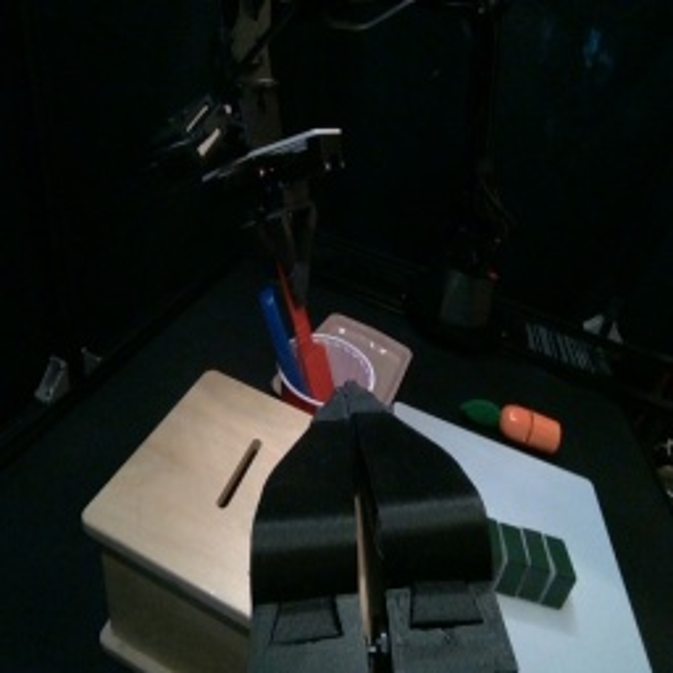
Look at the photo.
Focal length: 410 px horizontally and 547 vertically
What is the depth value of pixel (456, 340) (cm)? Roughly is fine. approximately 68 centimetres
